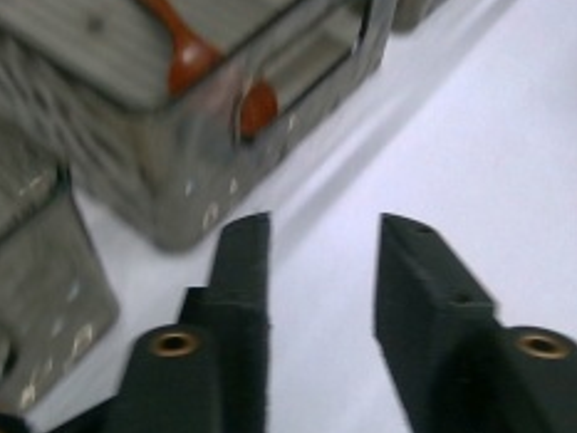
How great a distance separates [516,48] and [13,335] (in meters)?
0.269

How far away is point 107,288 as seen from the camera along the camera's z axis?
16.9 cm

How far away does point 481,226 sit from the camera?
0.219 metres

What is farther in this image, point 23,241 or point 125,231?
point 125,231

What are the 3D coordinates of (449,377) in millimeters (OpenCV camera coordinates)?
(23, 23, 76)

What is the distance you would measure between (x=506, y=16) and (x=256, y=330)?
286 mm

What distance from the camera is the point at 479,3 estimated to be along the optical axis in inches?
12.01

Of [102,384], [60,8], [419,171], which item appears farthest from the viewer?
[60,8]

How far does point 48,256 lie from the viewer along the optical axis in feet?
0.437

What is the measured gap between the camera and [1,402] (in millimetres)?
149

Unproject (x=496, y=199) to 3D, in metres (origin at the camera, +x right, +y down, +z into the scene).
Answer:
(0.087, -0.007, 0.228)

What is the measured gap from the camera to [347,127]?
245 millimetres

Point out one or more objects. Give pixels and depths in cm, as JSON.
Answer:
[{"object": "red-brown wooden spoon", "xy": [167, 13], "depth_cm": 27.1}]

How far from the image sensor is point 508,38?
289 millimetres

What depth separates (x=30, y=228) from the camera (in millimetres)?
121

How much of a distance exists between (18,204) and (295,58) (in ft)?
0.474

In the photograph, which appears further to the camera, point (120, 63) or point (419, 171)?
point (120, 63)

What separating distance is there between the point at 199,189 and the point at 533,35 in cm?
21.4
